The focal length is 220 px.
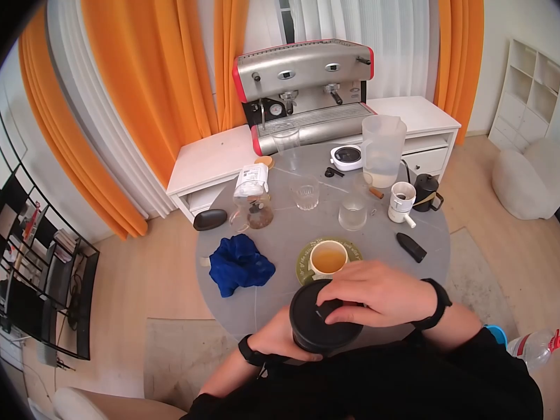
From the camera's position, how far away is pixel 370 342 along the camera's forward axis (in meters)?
0.34

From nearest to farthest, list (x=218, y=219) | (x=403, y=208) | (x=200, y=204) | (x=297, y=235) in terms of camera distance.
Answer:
(x=403, y=208)
(x=297, y=235)
(x=218, y=219)
(x=200, y=204)

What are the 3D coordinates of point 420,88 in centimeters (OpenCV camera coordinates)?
(104.1, -94.9, 120.3)

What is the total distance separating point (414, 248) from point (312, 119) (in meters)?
0.71

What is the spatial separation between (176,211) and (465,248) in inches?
86.68

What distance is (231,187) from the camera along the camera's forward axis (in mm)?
766

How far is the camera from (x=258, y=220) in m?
0.65

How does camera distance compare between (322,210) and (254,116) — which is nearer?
(322,210)

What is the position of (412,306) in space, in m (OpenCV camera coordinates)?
(0.136, 0.101, 0.178)

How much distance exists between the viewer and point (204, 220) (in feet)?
2.24

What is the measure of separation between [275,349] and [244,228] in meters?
0.39

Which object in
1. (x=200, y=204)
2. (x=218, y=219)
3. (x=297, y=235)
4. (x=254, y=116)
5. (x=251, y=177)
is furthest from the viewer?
(x=200, y=204)

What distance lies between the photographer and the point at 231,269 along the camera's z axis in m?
0.50

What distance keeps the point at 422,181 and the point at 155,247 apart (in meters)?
1.73

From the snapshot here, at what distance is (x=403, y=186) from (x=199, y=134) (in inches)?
48.33

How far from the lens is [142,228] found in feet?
5.31

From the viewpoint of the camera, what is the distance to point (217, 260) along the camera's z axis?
0.52 m

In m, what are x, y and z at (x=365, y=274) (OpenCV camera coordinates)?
(0.086, 0.066, 0.201)

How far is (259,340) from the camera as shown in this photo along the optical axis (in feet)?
1.02

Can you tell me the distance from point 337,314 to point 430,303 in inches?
4.38

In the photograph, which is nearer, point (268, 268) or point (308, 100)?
point (268, 268)

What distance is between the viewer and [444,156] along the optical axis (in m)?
1.14

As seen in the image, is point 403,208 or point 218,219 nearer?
point 403,208
